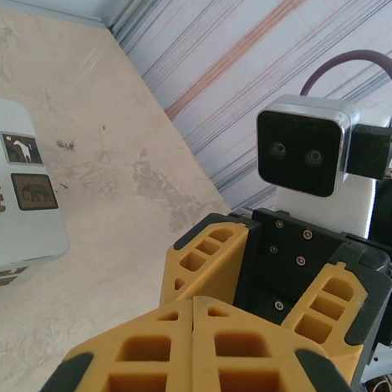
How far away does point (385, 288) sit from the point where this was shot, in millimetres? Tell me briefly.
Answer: Along the camera's viewing axis, point (385, 288) is 125 millimetres out.
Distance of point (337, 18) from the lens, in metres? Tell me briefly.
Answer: Point (337, 18) is at a depth of 0.615 metres.
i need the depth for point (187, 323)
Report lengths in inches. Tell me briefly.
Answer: The depth of point (187, 323) is 3.0 inches.
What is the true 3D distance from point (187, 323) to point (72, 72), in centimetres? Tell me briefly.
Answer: Taking depth into account, point (187, 323) and point (72, 72) are 60.2 centimetres apart.
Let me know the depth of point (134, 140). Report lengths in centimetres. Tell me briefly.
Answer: From the lens, point (134, 140) is about 60.9 centimetres away.
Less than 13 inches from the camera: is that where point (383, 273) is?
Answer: yes
